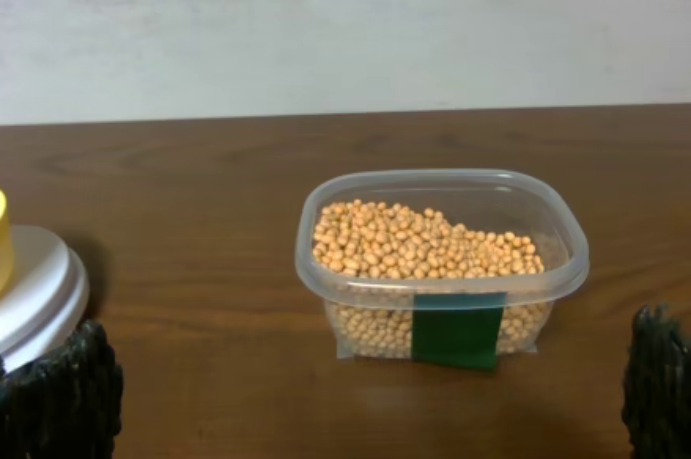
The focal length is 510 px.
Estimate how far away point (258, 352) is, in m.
0.309
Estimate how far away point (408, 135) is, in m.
0.555
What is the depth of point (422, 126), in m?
0.577
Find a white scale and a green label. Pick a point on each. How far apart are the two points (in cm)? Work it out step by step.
White scale: pixel (25, 323), depth ~ 28.4 cm
Green label: pixel (455, 330), depth ~ 26.6 cm
Offset across the image ~ 23.7 cm
Depth offset = 28.4 - 26.6 = 1.8 cm
Total distance = sqrt(offset across the image**2 + depth offset**2) = sqrt(23.7**2 + 1.8**2) = 23.8 cm
